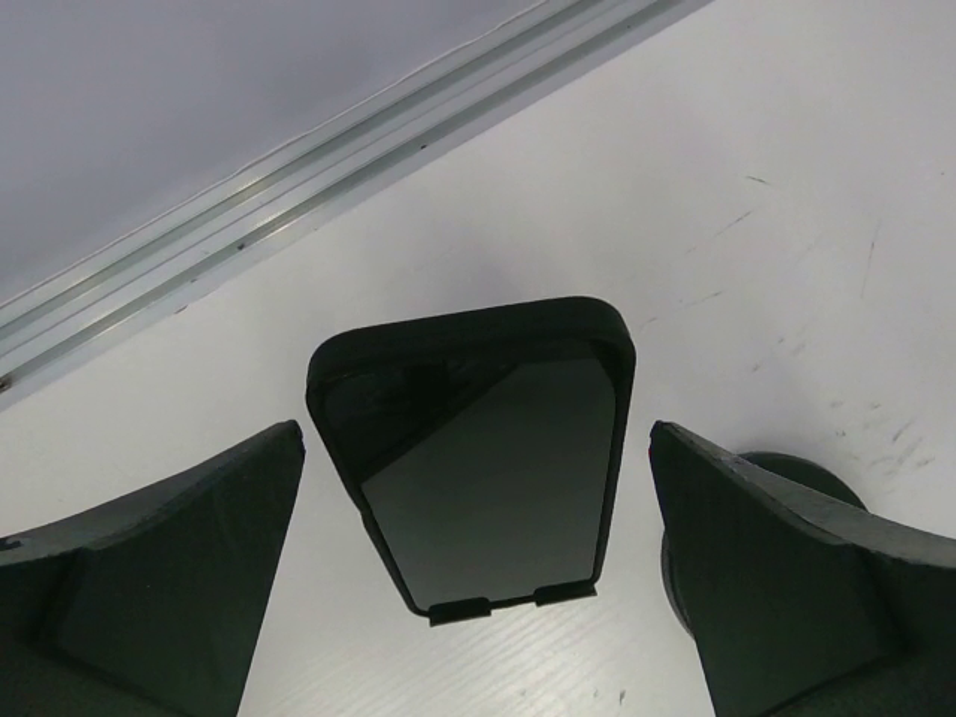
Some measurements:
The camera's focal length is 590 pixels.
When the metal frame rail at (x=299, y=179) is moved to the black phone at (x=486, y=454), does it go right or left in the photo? Right
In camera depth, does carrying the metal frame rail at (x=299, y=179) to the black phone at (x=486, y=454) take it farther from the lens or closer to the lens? Closer
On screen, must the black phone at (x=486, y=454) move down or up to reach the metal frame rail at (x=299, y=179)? Up
